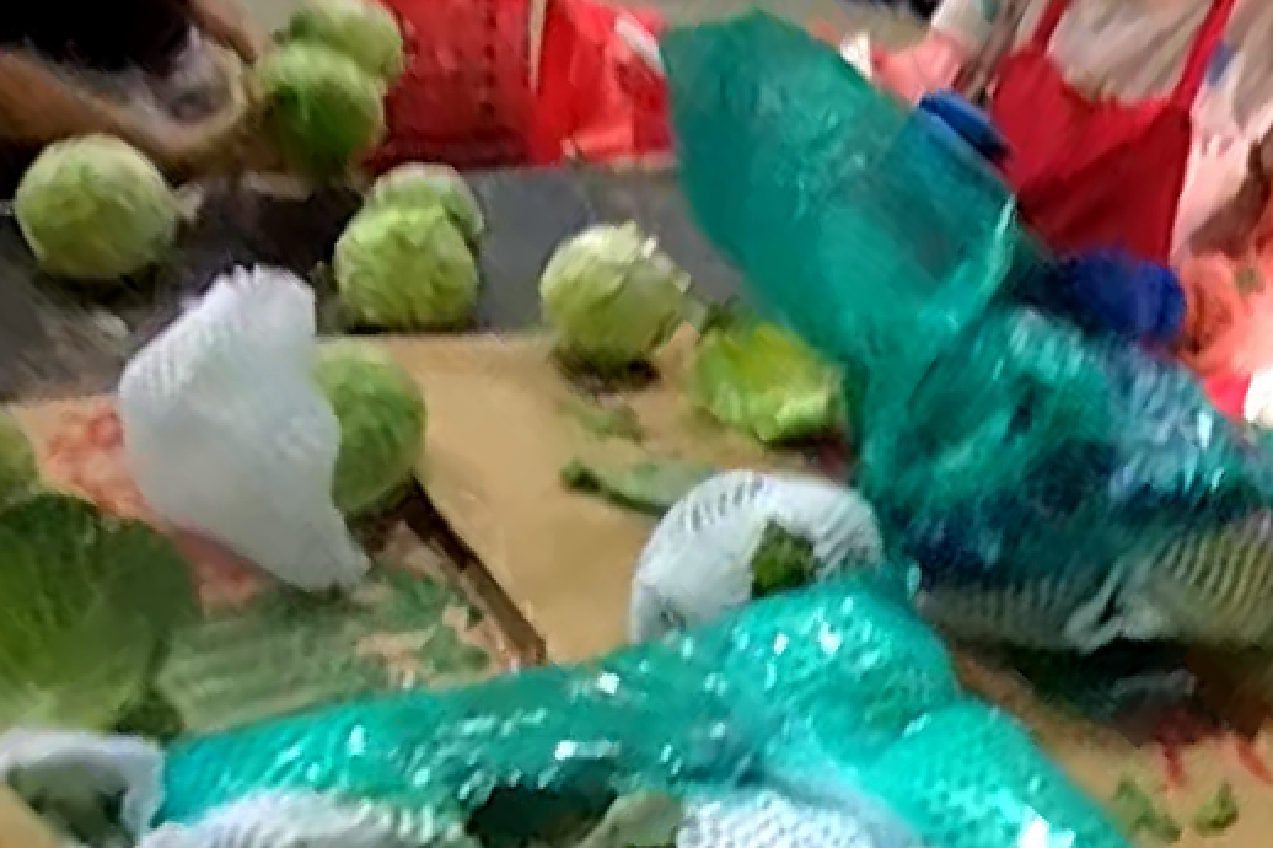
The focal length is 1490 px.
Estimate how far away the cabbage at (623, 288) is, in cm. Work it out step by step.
Endpoints: (538, 298), (688, 298)
True size: about 13.2 cm
Size in pixels = 688 - 538 = 150 px
Distance = focal length * true size / size in pixels = 1490 * 13.2 / 150 = 131.1 cm
